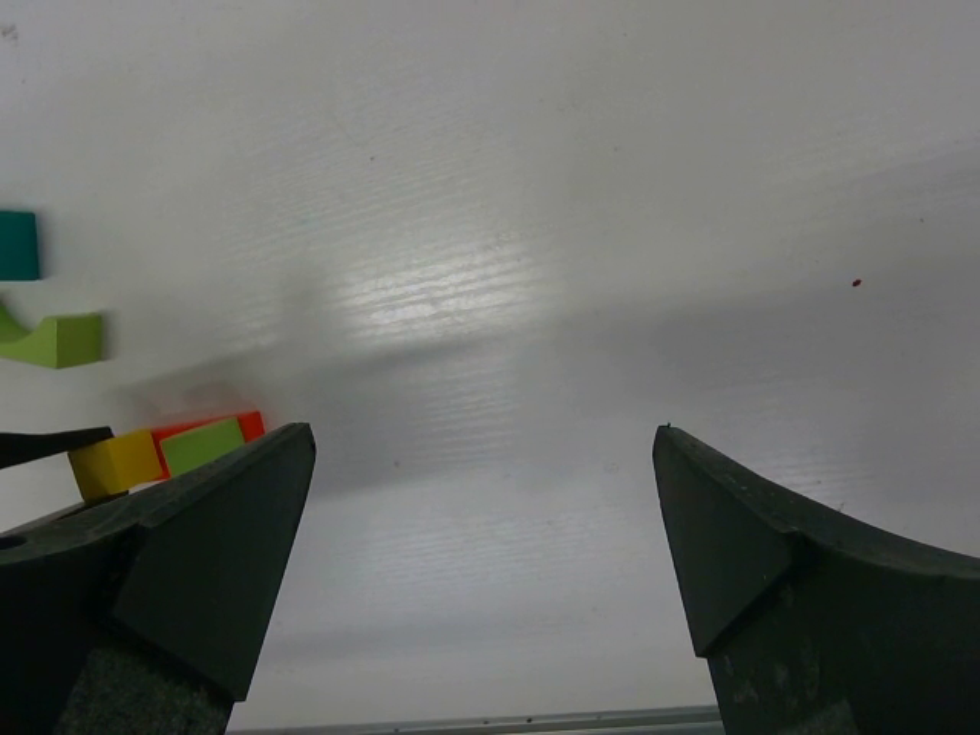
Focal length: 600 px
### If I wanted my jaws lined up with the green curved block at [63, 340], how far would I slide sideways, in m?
Left by 0.210 m.

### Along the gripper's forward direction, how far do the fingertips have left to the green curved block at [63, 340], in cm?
Around 11.2 cm.

